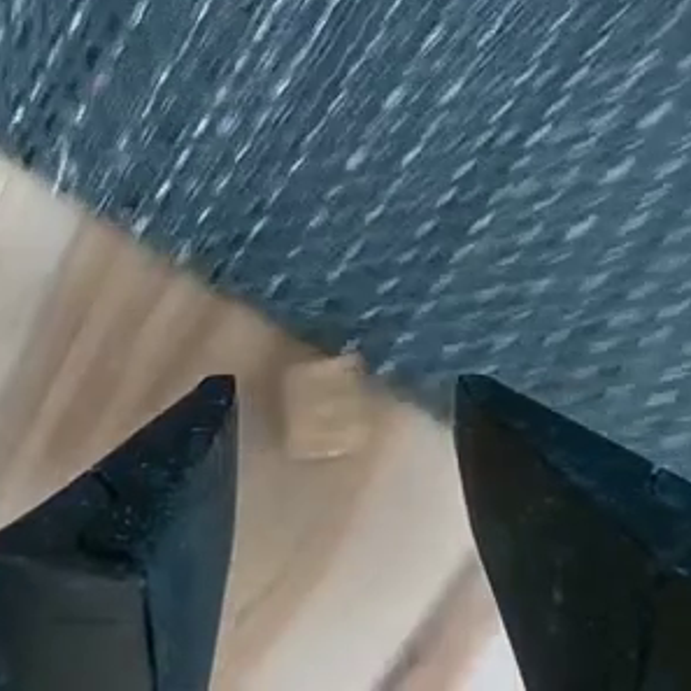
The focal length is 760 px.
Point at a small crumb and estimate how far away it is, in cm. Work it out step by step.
Pixel: (324, 408)
Opposite edges: (285, 408), (368, 404)
Size in pixels = √((368 - 285)² + (408 - 404)²) = 83 px
Actual size ≈ 1.5 cm
Distance from the camera = focal length · actual size / size in pixels = 760 · 1.5 / 83 = 13.7 cm
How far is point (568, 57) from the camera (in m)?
0.123
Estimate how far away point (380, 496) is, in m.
0.139
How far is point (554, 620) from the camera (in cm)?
7.6
